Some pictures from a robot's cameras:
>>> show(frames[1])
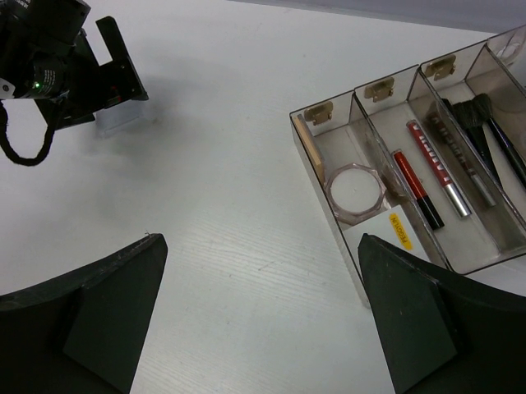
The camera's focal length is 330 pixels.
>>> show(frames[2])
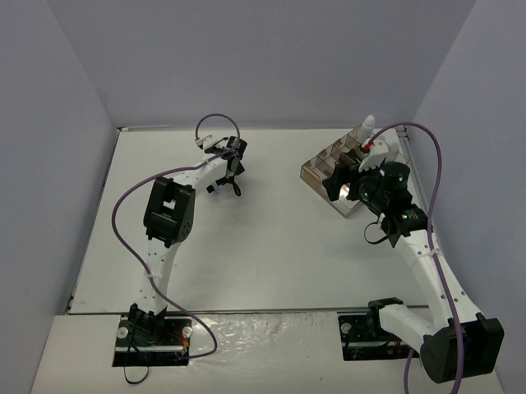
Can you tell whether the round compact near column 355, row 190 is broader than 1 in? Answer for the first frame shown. yep
